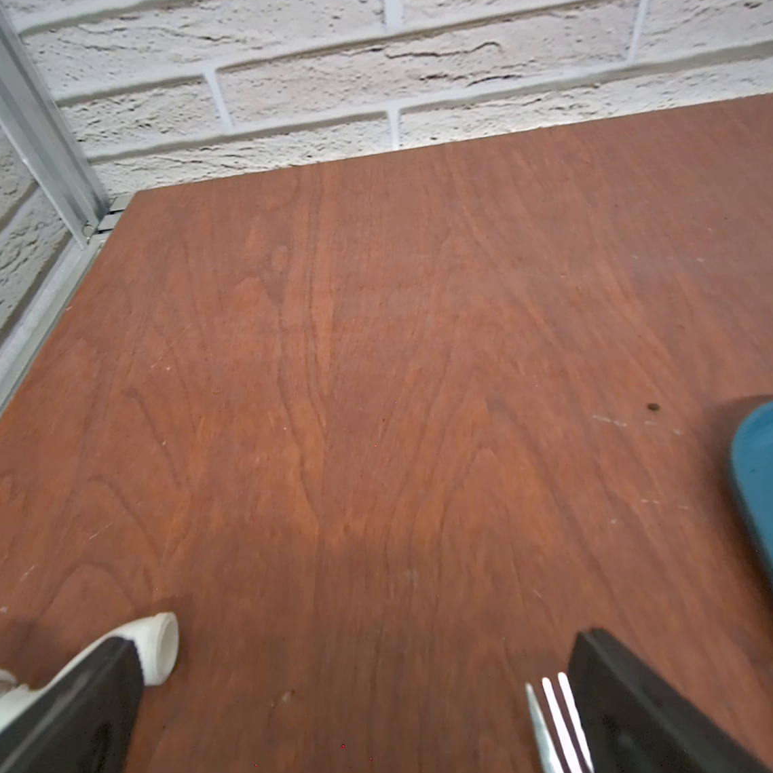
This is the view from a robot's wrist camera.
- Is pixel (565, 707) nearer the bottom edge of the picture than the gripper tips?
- Yes.
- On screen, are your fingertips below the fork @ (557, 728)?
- No.
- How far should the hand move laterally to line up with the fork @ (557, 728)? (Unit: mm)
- Looks like 56 millimetres right.
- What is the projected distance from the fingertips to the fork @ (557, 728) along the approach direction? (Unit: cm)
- 1.2 centimetres ahead.
